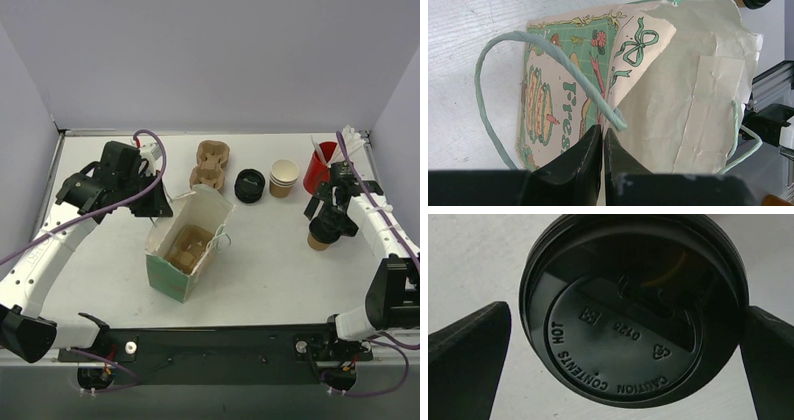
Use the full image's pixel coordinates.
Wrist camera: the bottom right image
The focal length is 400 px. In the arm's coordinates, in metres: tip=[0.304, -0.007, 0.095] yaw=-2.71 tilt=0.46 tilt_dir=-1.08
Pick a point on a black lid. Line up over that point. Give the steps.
Black lid: pixel (633, 300)
Going straight down, the gripper lands at: (622, 312)
Error right in the picture ≈ 0.004 m
Error up in the picture ≈ 0.008 m
Picture right, in the arm's axes = (cos(yaw), sin(yaw)) = (cos(-2.71), sin(-2.71)) = (-0.908, -0.418)
Picture up, in the arm's axes = (-sin(yaw), cos(yaw)) = (0.418, -0.908)
Move = error right × picture right + error up × picture up = 0.004 × (-0.908, -0.418) + 0.008 × (0.418, -0.908) = (0.000, -0.009) m
Target = tip + move = (0.304, -0.007) + (0.000, -0.009) = (0.304, -0.016) m
Distance to move = √(0.000² + (-0.009)²) = 0.009 m
Already lined up (within 0.02 m)? 0.009 < 0.02, so yes
